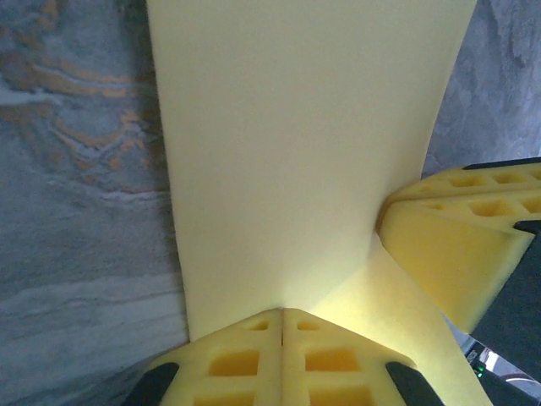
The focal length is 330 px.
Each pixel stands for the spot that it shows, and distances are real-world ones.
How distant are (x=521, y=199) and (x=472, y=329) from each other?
1.59 inches

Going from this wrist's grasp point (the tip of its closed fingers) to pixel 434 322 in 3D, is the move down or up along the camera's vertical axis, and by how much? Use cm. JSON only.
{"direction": "down", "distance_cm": 2.7}

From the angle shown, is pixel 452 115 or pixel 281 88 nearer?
pixel 281 88

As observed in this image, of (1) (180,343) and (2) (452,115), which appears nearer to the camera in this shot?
(1) (180,343)

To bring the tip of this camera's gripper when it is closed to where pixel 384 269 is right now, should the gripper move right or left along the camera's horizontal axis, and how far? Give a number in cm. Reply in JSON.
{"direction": "right", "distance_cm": 4.0}

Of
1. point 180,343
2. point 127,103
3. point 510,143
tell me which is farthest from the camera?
point 510,143

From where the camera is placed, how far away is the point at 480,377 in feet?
1.135

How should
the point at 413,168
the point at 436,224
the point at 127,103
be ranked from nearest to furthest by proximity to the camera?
the point at 127,103 < the point at 436,224 < the point at 413,168

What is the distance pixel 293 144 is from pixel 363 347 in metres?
0.045

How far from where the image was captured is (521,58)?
157 mm

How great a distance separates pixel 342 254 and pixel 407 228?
22 mm

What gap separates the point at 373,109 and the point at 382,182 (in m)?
0.026

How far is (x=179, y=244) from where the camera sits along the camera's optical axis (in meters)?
0.062

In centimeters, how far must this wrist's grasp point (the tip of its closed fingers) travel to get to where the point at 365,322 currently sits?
4.9

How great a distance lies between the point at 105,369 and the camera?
61mm

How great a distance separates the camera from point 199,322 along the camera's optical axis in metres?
0.072

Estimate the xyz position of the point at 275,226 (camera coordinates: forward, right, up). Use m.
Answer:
(0.078, 0.000, -0.005)

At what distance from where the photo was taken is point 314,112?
0.074m

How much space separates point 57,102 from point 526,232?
0.328 feet

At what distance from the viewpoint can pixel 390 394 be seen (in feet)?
0.175

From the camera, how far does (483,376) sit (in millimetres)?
347

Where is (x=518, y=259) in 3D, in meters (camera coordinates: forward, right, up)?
(0.082, 0.061, -0.014)

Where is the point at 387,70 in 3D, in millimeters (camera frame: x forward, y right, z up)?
(87, 30, 35)

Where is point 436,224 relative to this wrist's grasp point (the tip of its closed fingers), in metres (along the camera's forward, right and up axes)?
(0.002, 0.045, 0.029)

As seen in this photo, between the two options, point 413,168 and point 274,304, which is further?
point 413,168

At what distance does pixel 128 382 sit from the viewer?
66 millimetres

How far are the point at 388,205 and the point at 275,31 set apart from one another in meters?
0.070
